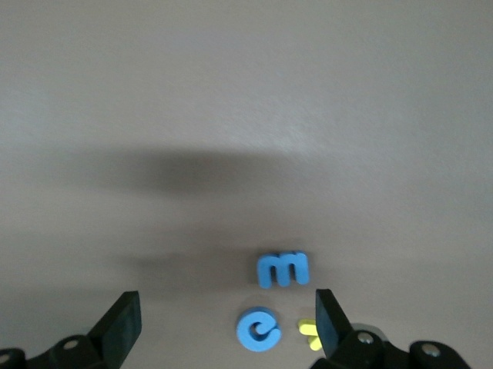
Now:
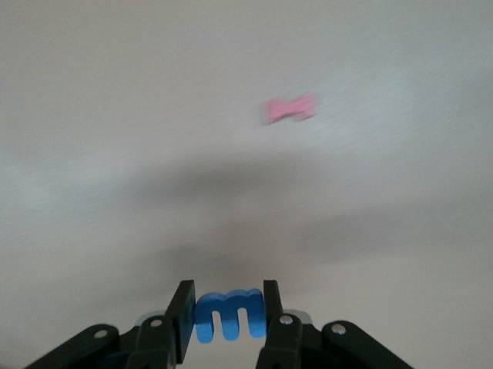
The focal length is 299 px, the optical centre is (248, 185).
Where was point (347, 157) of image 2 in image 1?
[3, 143]
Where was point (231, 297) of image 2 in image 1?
moved
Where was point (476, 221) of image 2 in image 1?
[111, 241]
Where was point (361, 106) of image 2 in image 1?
[27, 98]
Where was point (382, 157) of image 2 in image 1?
[37, 155]
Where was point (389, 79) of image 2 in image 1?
[58, 80]
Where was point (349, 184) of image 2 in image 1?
[0, 171]
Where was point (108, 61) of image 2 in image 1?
out of view
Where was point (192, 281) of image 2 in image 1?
on the gripper
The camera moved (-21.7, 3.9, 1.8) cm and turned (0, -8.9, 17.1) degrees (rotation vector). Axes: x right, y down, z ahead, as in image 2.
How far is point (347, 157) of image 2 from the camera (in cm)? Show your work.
Match in image 1: (3, 143)
Lens distortion: small
With the camera's turn undone = (3, 143) rotated by (0, 8.9, -17.1) degrees = (71, 207)
Disparity in x = 71 − 347 = -276 px
Pixels from centre = 71 − 248 = -177 px
Depth = (focal length × move right − pixels from centre × move ahead) / disparity = (299 × (-21.7) − (-177) × 1.8) / (-276) = (-6488.3 − (-318.6)) / (-276) = -6169.7 / (-276) = 22.4 cm
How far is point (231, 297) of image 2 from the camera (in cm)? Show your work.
Match in image 1: it moved, so can't triangulate
Depth ≈ 14.3 cm
